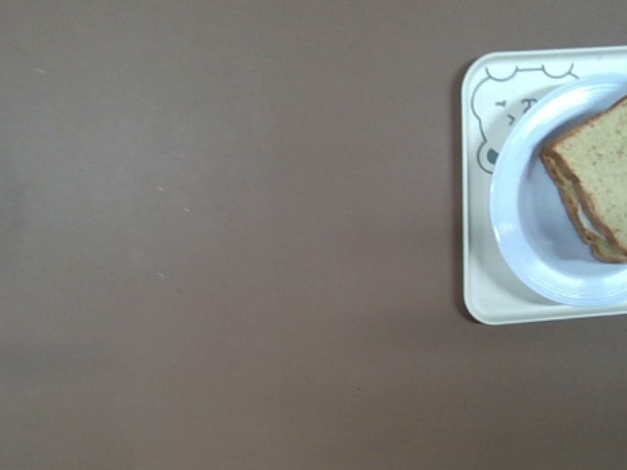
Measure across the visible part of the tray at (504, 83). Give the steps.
Actual size ≈ 27.2 cm
Opposite edges: (603, 48), (617, 314)
Apparent size = sqrt((617 - 603)^2 + (314 - 48)^2) = 266 px
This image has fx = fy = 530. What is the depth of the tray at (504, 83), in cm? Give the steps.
Depth = focal length * actual size / apparent size = 530 * 27.2 / 266 = 54.2 cm
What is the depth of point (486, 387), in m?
0.581
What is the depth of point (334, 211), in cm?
53.0
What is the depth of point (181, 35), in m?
0.487
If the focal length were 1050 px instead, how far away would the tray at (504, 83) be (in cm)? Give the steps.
Depth = focal length * actual size / apparent size = 1050 * 27.2 / 266 = 107.4 cm
